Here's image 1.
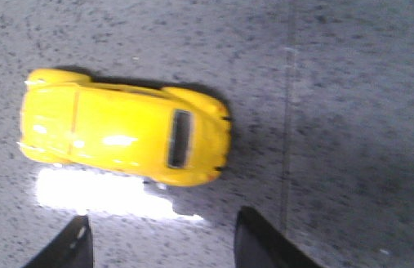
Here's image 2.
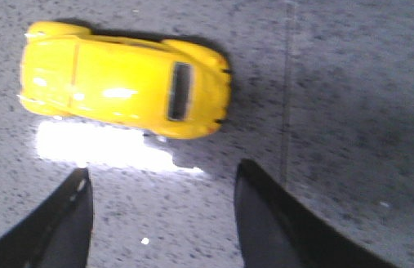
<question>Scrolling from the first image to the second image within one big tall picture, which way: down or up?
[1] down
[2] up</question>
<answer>1</answer>
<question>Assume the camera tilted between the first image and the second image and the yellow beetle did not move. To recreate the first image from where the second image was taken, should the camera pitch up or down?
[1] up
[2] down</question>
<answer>1</answer>
